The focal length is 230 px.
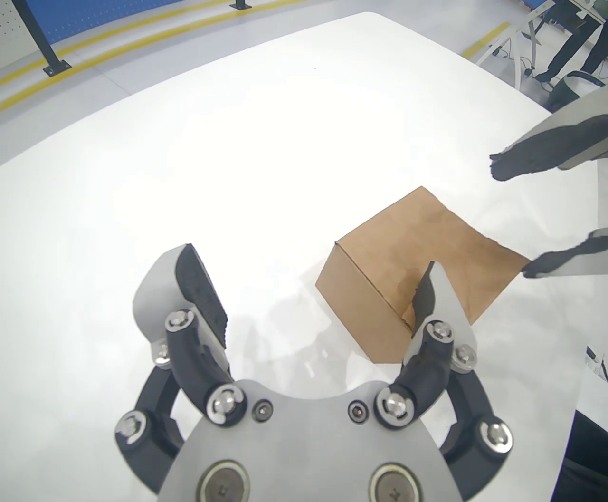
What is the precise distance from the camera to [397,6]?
2.252 meters

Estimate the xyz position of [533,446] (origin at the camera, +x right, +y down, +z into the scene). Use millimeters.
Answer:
(187, 163, 162)

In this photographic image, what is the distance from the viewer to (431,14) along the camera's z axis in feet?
7.618

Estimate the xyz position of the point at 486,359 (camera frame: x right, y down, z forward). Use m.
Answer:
(0.154, 0.094, 0.190)

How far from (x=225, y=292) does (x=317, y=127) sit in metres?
0.230

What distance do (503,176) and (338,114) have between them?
0.807 ft

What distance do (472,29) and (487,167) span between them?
3.582 meters

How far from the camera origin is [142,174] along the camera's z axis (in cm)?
21.9

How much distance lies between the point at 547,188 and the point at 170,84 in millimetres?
548

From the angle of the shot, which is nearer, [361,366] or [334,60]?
[361,366]

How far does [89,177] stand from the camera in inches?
8.25

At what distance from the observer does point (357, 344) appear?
0.591 feet

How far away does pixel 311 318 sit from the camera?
0.604 feet

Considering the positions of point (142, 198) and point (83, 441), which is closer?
point (83, 441)

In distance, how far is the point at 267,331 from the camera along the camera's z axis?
175 millimetres

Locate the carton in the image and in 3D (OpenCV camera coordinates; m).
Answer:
[428,236], at (0.070, -0.009, 0.134)

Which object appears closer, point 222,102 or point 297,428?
point 297,428

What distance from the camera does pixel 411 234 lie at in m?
0.133
